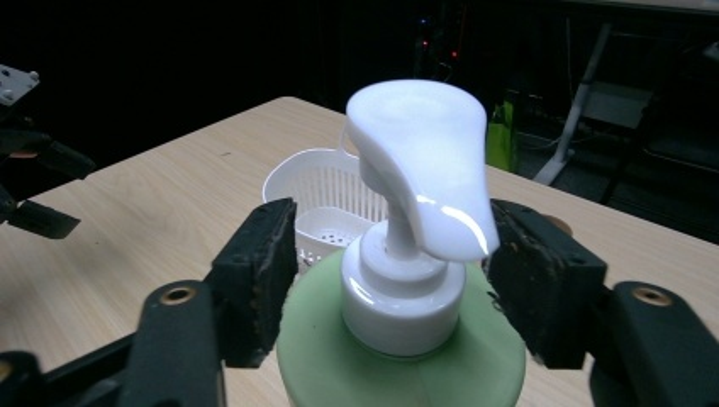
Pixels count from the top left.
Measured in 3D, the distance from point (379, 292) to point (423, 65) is 198 centimeters.
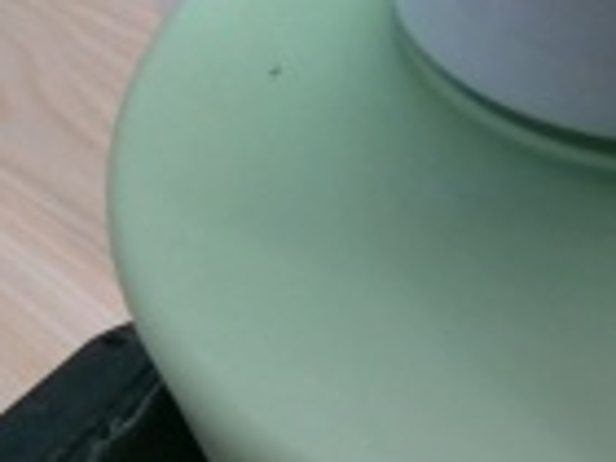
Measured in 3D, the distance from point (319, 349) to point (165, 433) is 3 centimeters.
